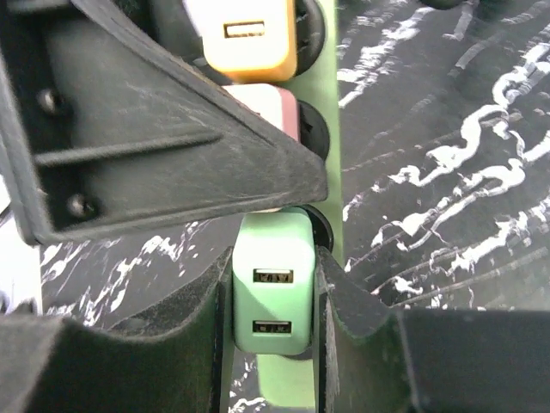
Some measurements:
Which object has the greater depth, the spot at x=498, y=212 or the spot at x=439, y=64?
spot at x=439, y=64
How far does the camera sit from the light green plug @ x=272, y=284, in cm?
11.9
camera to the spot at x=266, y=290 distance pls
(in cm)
11.9
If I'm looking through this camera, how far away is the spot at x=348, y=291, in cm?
9.4
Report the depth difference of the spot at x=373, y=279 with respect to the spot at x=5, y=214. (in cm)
-38.9
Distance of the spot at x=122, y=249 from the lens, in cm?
46.5
